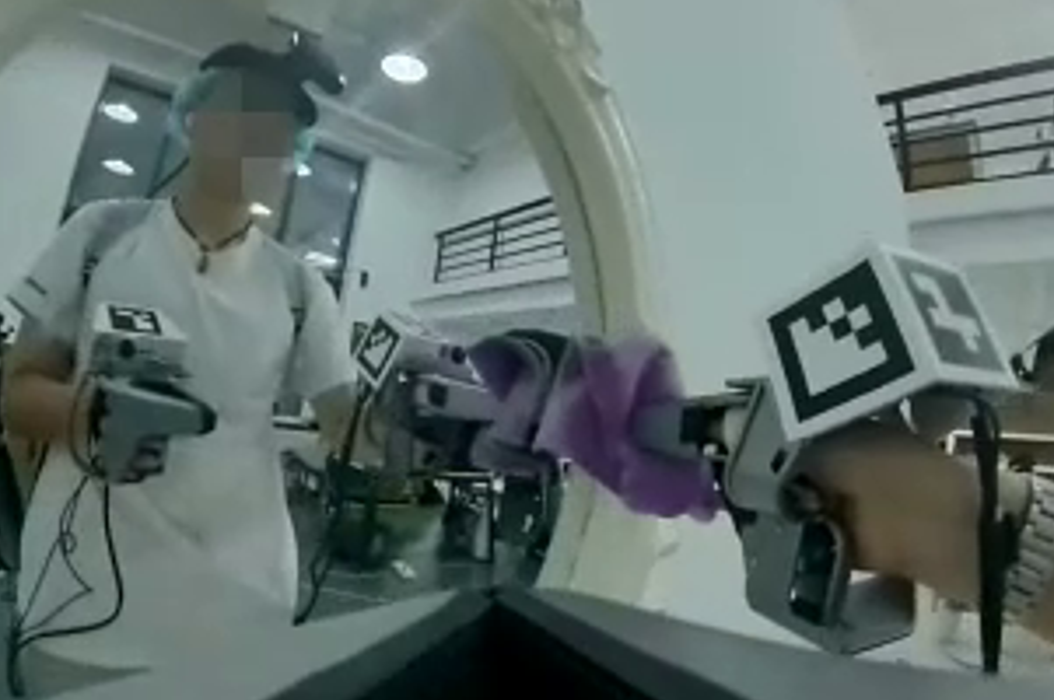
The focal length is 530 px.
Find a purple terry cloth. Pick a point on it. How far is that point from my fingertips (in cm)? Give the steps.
Where the fingertips would meet: pixel (513, 582), depth ≈ 11.0 cm
Purple terry cloth: pixel (614, 379), depth ≈ 31.8 cm
Forward = object depth - fingertip depth = 31.8 - 11.0 = 20.8 cm
Right of the fingertips ≈ 7.7 cm
Down from the fingertips ≈ -2.8 cm
Total distance = √(forward² + right² + down²) = √(20.8² + 7.7² + (-2.8)²) = 22.4 cm
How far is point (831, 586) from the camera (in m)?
0.18
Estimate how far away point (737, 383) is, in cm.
23.7
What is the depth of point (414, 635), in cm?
8.7
